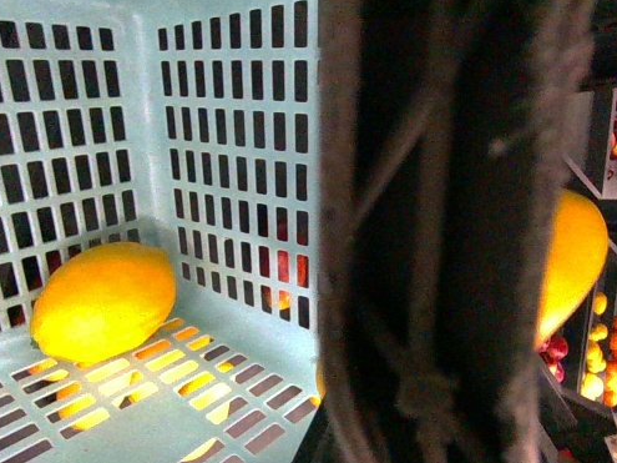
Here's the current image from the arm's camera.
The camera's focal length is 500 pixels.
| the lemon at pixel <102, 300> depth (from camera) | 0.285 m. |
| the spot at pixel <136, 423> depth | 0.258 m. |
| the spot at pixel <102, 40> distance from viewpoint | 0.297 m. |
